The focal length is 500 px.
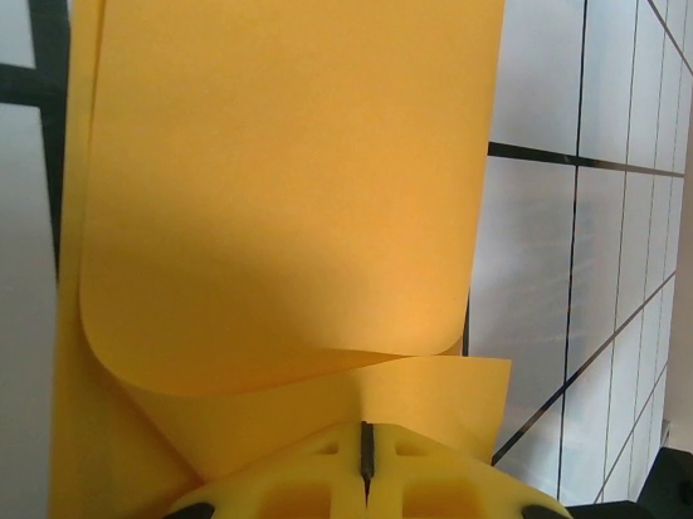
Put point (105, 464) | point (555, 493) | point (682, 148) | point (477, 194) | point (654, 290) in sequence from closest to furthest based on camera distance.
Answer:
point (105, 464), point (477, 194), point (555, 493), point (654, 290), point (682, 148)

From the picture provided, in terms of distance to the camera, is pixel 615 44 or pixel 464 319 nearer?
pixel 464 319

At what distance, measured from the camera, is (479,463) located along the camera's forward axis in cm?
7.3

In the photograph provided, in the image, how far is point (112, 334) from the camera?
0.204 feet

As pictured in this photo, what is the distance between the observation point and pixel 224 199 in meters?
0.073

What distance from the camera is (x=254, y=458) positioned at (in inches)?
3.09

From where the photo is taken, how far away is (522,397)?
178mm

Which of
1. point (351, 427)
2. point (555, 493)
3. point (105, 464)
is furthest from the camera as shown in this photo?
point (555, 493)

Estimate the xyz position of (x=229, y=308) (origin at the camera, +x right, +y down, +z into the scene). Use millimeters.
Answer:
(-17, 7, 75)

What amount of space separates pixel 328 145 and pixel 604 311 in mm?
237

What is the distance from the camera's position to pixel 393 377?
0.104 meters

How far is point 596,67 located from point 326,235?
0.190m

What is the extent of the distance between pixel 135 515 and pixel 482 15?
0.424 ft

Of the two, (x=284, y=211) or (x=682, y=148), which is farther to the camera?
(x=682, y=148)

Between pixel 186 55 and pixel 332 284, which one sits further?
pixel 332 284

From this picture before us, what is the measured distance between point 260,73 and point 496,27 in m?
0.084

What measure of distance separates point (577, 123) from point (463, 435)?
0.143 meters

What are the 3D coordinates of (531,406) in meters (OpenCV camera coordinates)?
(0.071, 0.057, 0.188)

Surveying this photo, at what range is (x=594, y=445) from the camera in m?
0.277

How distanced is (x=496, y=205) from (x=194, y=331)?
10.4 centimetres

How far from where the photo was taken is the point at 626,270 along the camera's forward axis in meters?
0.309

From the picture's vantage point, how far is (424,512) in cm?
7.2

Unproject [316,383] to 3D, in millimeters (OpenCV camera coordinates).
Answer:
(-5, 22, 88)
